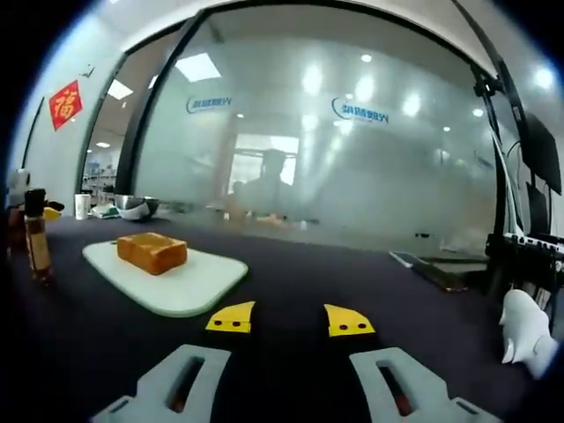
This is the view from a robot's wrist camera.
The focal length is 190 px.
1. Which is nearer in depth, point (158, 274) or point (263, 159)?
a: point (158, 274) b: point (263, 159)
a
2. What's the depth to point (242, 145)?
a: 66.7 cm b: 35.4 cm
a
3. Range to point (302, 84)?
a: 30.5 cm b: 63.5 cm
b
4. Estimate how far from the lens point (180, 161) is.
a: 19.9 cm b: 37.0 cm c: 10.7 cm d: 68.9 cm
d
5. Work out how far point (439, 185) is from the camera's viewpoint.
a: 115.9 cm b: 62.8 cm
b
